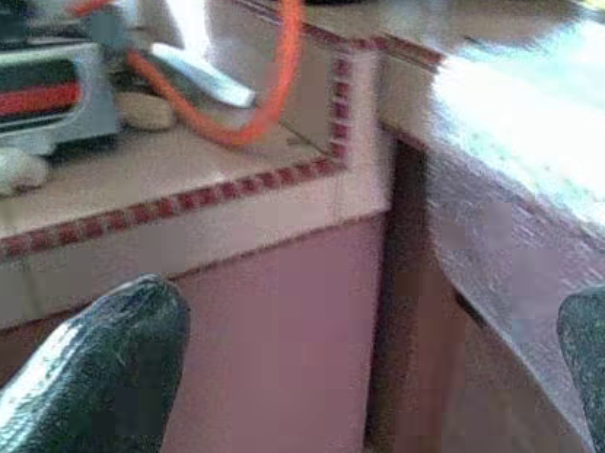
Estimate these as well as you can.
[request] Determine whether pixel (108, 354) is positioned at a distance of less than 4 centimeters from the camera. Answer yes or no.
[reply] No.
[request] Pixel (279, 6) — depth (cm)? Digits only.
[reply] 61.4
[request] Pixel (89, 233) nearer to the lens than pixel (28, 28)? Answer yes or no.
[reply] Yes.
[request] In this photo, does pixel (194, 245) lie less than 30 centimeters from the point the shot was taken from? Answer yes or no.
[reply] No.
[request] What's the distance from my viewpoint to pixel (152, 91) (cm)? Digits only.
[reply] 61.3
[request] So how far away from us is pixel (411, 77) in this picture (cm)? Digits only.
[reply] 50.5
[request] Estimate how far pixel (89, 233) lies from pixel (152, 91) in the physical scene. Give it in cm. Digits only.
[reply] 22.1
